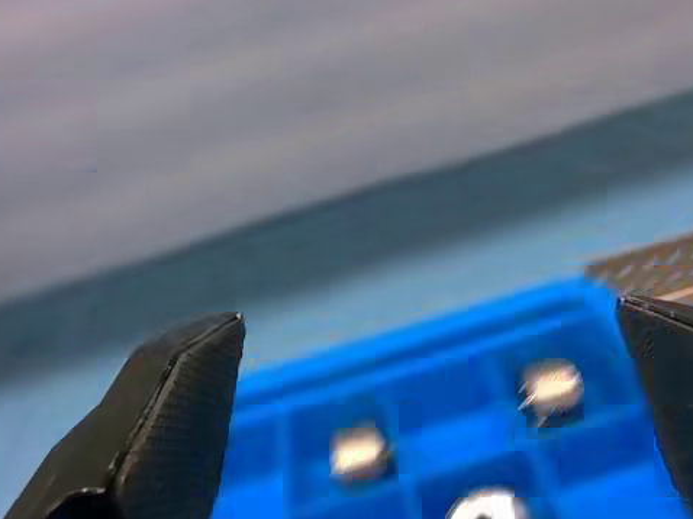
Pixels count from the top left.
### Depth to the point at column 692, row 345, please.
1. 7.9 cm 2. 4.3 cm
1

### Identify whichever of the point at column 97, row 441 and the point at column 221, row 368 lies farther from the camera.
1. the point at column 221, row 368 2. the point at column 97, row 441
1

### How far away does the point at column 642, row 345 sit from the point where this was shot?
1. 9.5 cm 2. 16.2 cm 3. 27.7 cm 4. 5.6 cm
1

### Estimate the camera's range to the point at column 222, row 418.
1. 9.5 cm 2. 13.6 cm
1

